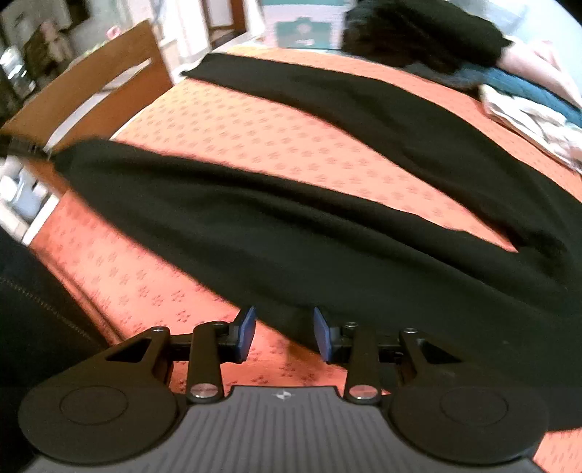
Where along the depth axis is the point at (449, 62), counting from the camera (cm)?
32.4cm.

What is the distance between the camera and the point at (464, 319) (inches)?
7.0in.

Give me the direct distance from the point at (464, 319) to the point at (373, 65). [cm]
46.2cm.

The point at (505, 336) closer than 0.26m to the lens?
Yes.

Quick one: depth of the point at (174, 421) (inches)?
1.8in.

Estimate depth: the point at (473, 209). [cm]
23.6cm.

